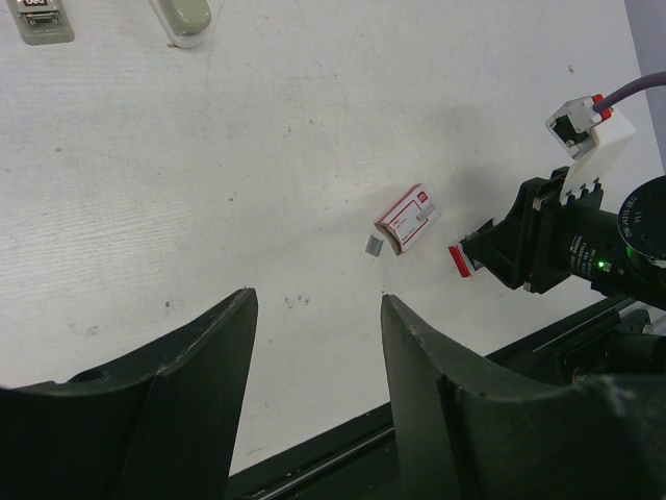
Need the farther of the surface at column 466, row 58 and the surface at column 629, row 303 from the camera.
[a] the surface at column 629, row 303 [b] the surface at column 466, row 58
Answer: [a] the surface at column 629, row 303
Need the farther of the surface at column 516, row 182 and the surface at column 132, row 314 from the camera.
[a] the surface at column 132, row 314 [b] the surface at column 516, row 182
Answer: [b] the surface at column 516, row 182
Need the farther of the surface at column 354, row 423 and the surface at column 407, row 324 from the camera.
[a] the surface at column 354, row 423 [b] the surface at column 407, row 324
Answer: [a] the surface at column 354, row 423
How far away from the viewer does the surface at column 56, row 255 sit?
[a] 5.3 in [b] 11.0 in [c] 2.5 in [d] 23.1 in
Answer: [b] 11.0 in
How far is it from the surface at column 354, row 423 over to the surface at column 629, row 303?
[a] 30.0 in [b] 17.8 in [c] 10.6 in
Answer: [b] 17.8 in
